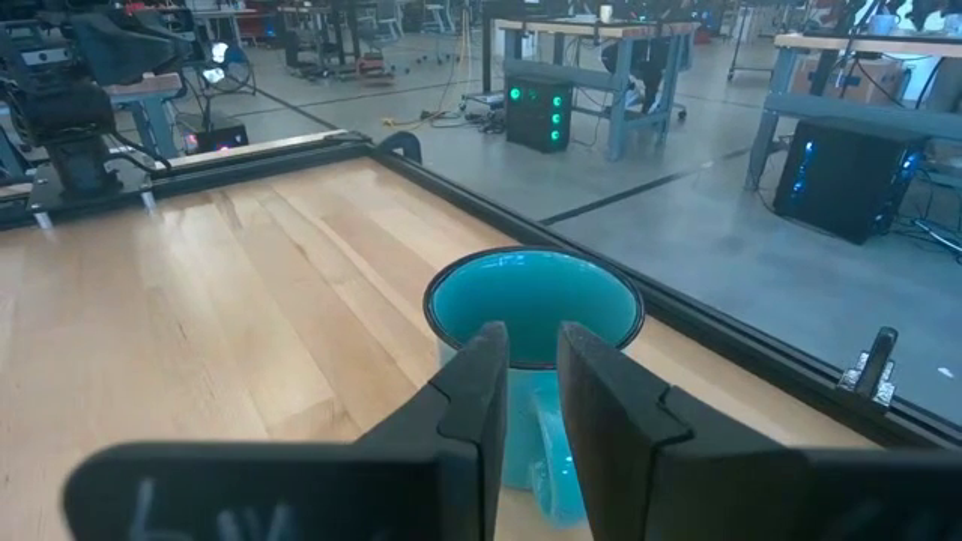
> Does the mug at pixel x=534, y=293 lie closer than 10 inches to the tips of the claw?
yes
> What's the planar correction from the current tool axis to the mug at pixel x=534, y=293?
0.9 inches to the right; 2.4 inches down
